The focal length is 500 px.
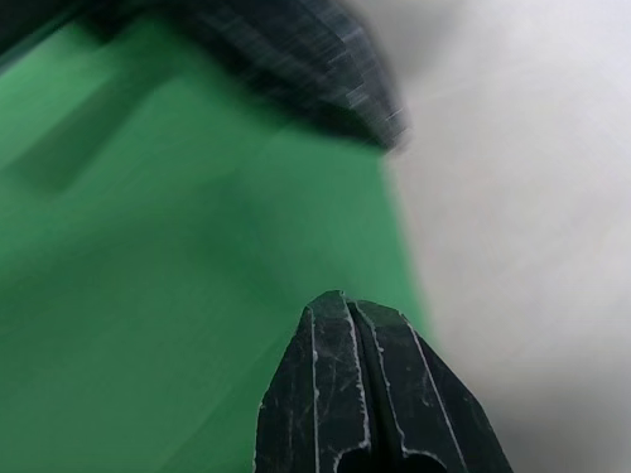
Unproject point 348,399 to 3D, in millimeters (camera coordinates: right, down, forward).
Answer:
(4, 21, 63)

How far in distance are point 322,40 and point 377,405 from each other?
7.8 centimetres

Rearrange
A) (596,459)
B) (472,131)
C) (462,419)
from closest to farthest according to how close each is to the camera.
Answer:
(462,419)
(596,459)
(472,131)

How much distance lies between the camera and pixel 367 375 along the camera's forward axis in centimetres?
7.0

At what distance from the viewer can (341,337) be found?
7.3 centimetres

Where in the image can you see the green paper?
(102,319)

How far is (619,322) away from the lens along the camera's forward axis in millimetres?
106

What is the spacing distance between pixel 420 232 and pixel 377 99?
0.106ft

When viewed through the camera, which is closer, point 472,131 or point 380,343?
point 380,343

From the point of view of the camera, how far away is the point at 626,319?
0.350 ft

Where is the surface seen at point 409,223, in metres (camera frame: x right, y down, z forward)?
(0.022, -0.003, 0.117)

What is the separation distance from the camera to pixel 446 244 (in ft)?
0.380

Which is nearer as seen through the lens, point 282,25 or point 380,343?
point 380,343

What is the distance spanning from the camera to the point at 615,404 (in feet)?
0.323

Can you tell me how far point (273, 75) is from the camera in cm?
11.4

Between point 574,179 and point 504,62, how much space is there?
0.041m

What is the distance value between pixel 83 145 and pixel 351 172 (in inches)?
2.60

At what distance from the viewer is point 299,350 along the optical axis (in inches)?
2.84
